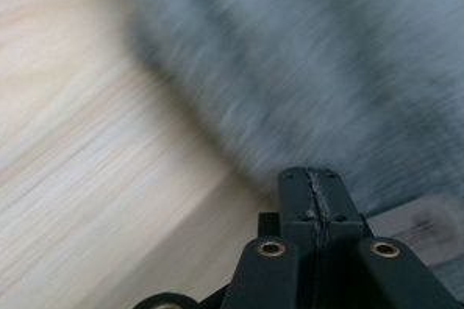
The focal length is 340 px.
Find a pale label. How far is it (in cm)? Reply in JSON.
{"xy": [424, 228], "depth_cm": 9.5}
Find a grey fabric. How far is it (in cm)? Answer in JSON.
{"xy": [381, 86], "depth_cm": 11.4}
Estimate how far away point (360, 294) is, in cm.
7.2
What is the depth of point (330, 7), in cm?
11.6
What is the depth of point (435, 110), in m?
0.107
